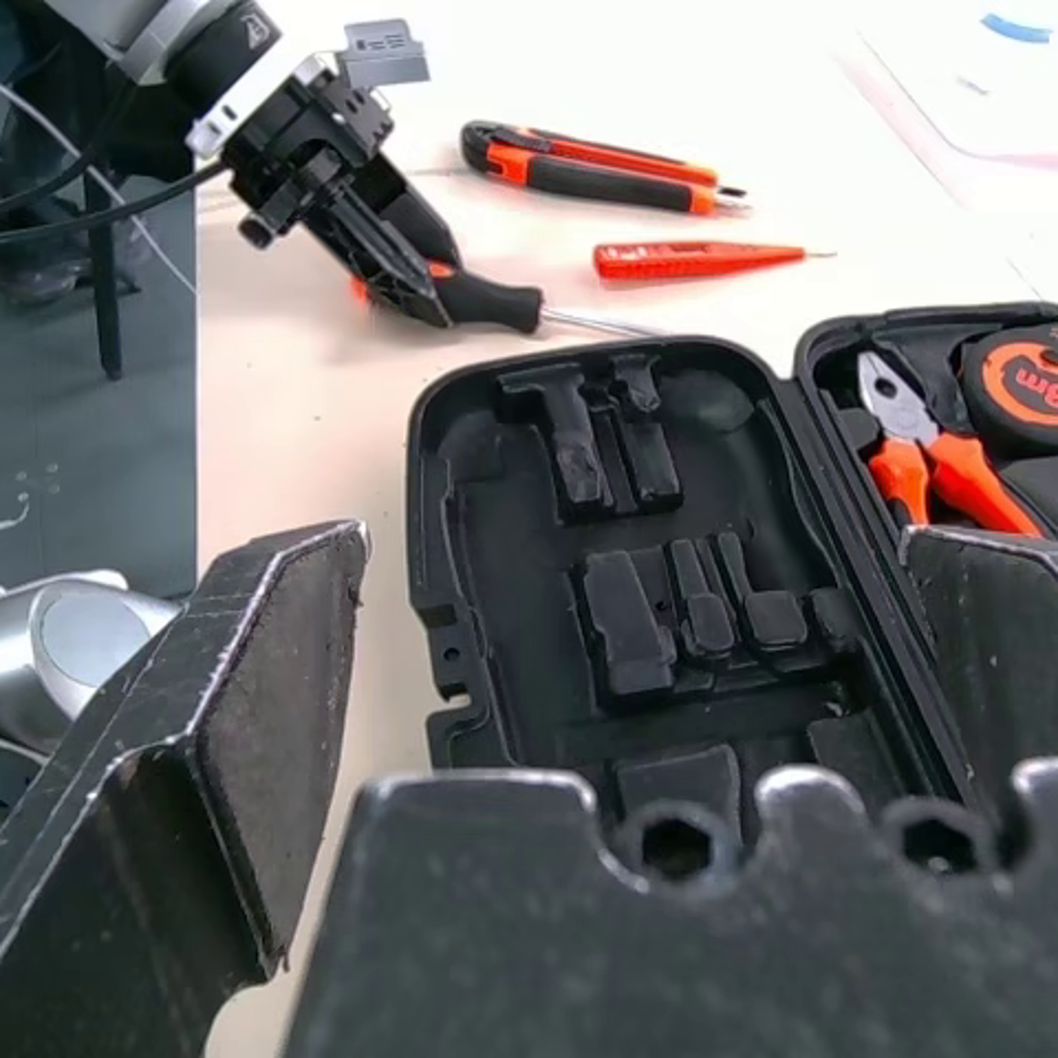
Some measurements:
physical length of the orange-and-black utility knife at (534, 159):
15.3 cm.
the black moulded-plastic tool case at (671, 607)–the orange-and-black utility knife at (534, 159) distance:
27.5 cm.
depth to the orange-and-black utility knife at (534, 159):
44.8 cm.
